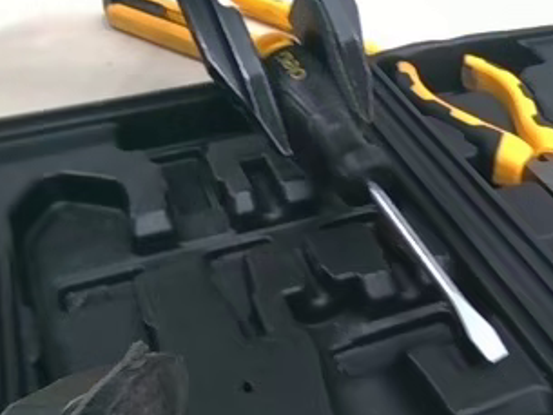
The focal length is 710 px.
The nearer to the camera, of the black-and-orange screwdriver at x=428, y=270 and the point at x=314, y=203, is the black-and-orange screwdriver at x=428, y=270.
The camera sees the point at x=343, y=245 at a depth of 23.2 cm.
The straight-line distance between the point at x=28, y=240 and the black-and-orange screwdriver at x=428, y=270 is 13.8 cm.
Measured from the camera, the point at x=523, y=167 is 25.7 cm away.
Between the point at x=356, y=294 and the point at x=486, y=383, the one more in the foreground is the point at x=486, y=383.
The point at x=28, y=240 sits 26.0 cm from the camera.
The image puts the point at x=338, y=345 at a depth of 21.0 cm.
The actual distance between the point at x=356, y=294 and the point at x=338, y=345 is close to 1.8 cm.
